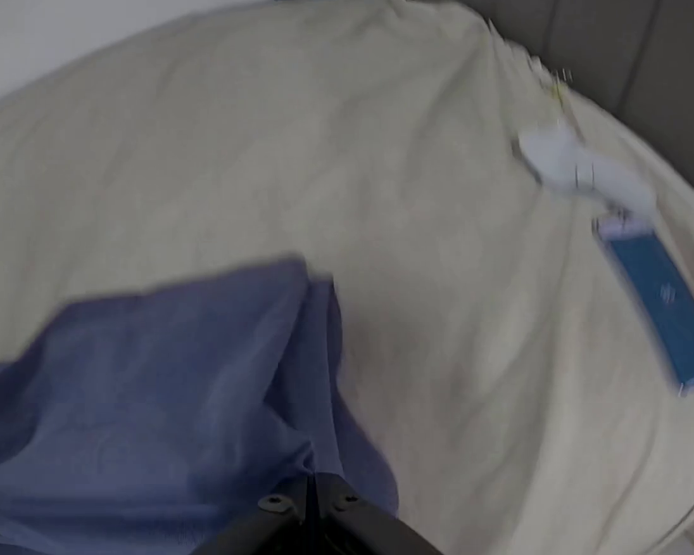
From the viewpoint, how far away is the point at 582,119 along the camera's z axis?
31.8cm

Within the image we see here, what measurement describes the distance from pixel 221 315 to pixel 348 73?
0.328 m

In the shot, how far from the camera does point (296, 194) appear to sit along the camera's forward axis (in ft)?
0.858

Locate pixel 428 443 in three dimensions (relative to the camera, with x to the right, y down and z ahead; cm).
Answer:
(4.2, 8.1, 16.2)

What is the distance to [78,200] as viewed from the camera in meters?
0.276

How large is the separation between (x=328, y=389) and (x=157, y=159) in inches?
10.78

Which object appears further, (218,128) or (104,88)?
(104,88)

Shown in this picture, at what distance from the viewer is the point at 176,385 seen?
0.577 ft

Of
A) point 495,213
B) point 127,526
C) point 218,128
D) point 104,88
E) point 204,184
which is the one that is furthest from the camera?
point 104,88

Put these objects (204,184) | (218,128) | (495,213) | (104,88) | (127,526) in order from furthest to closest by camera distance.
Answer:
(104,88) → (218,128) → (204,184) → (495,213) → (127,526)

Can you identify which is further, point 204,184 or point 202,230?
point 204,184

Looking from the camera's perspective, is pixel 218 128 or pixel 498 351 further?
pixel 218 128

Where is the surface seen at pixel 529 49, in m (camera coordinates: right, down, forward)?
(0.270, -0.343, 0.427)

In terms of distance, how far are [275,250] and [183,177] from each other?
0.409ft

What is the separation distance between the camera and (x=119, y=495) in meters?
0.140

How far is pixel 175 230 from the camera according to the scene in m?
0.246

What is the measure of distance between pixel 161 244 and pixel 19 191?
263mm

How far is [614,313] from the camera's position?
0.206 m

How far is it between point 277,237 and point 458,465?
177 millimetres

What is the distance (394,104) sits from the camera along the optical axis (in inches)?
13.16

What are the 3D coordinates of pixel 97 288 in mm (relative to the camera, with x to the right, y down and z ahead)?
(-178, 3, 218)

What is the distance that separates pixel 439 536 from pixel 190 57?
0.653m

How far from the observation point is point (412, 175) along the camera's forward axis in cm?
27.2
